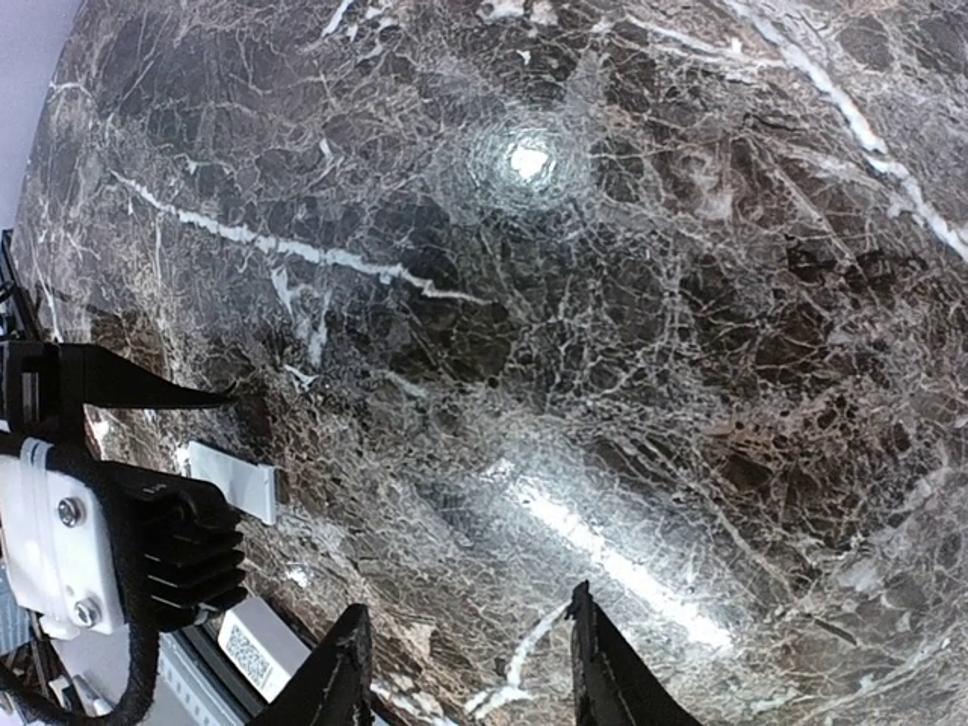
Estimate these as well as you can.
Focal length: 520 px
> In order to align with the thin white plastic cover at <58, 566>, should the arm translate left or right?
Left.
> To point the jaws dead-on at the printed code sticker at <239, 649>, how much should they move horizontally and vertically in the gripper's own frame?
Left: 0.108 m and down: 0.120 m.
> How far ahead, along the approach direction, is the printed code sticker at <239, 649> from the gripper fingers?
Approximately 0.061 m.
